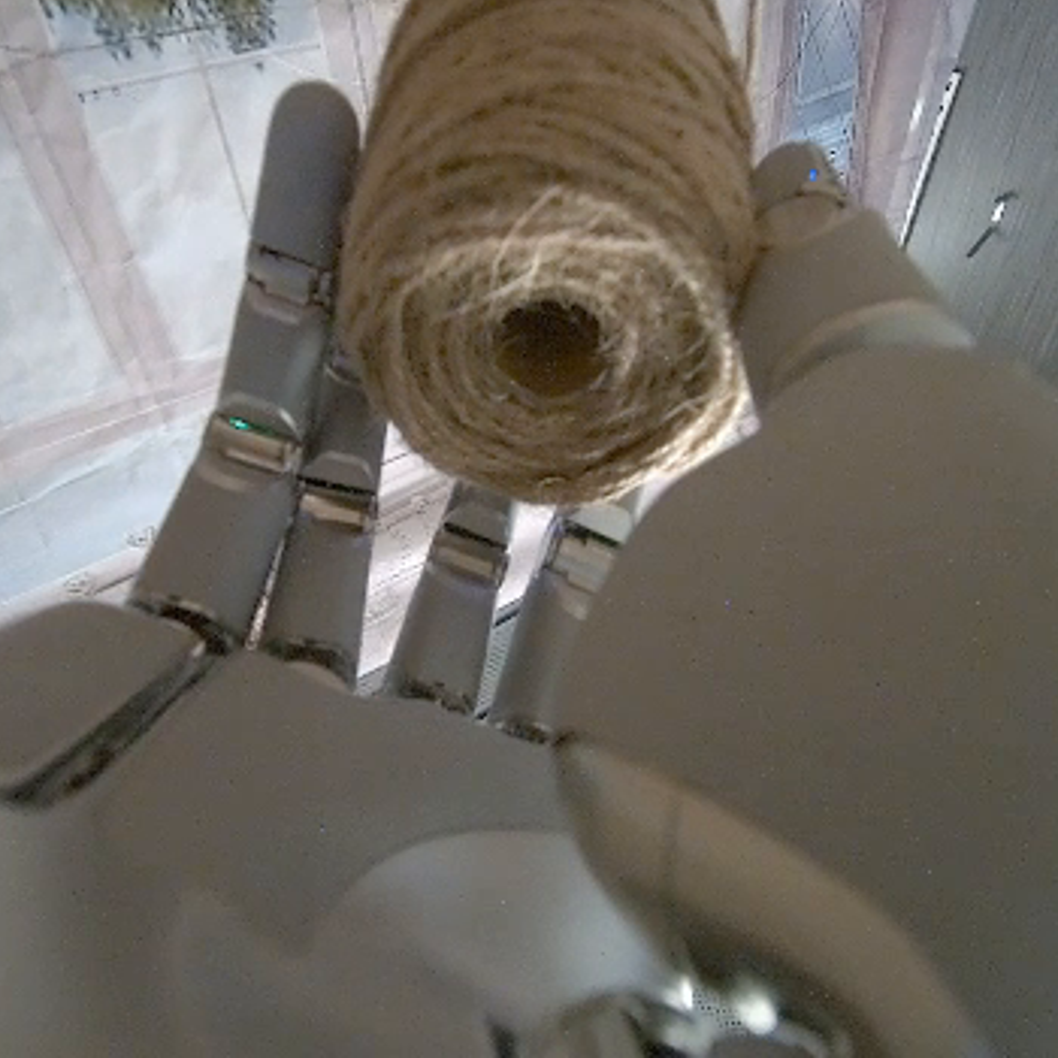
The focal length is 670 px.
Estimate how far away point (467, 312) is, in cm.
9.3
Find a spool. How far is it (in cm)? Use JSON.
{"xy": [545, 228], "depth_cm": 8.3}
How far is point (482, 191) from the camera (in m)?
0.083
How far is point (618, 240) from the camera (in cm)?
8.3
